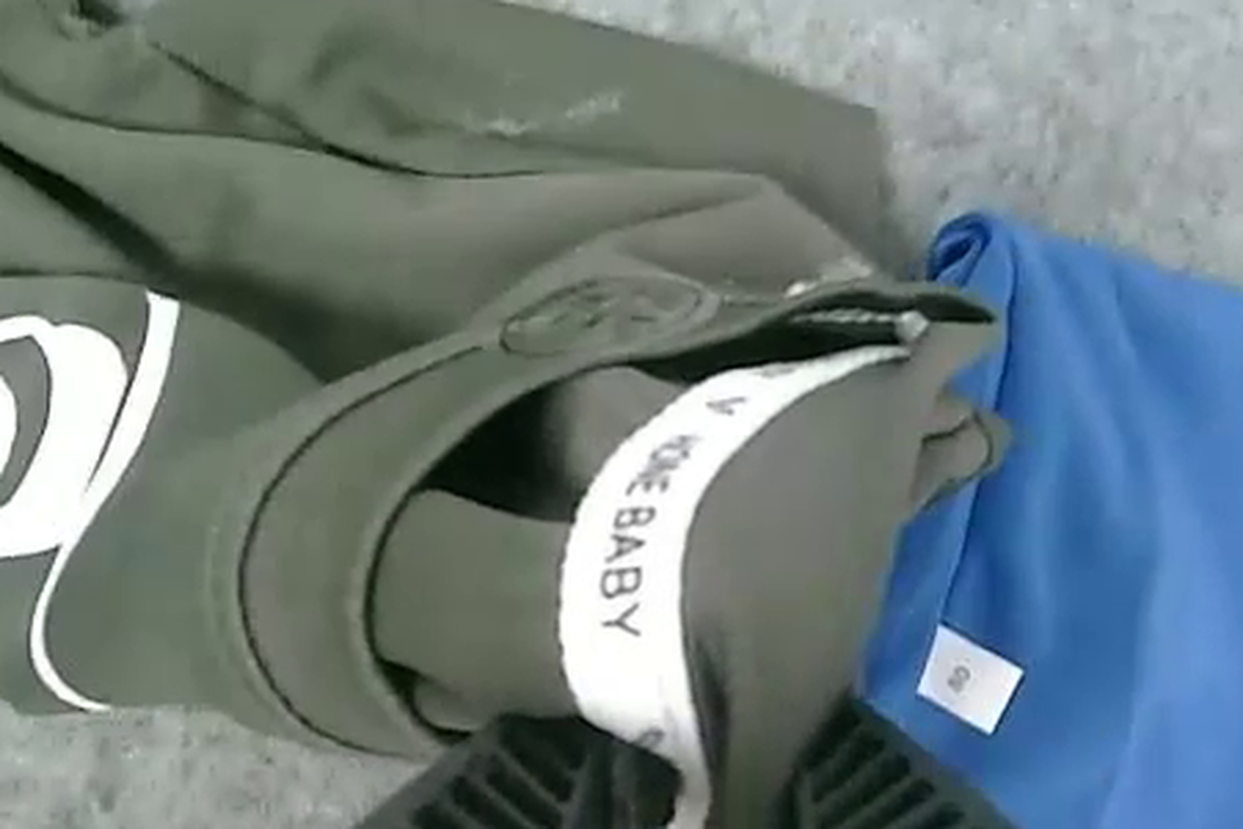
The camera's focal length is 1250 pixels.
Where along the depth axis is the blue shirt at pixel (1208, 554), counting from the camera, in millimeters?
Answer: 250 millimeters
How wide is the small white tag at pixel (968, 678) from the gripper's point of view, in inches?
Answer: 0.7 inches
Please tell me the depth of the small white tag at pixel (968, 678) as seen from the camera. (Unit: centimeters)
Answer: 23.0 centimeters
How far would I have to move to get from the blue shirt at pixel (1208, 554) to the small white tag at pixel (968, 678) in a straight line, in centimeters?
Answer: 5.9 centimeters
